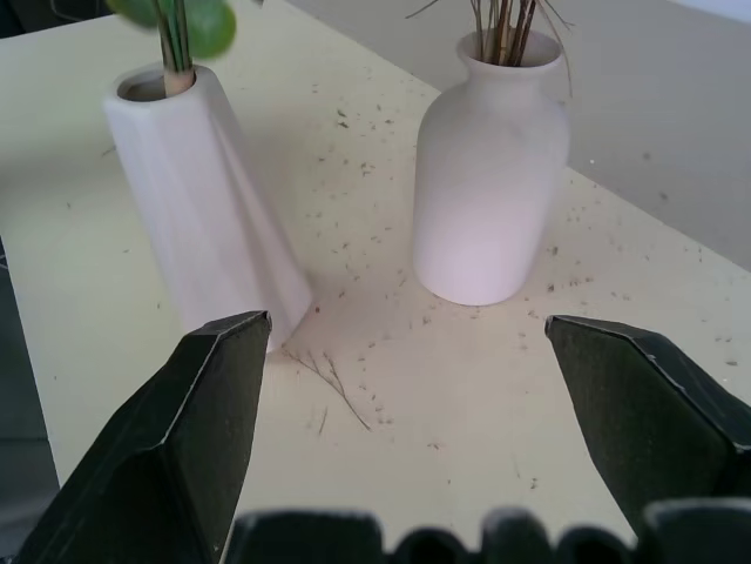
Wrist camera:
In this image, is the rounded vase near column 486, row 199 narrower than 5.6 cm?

No

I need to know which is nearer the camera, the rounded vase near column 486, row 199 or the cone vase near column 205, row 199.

The cone vase

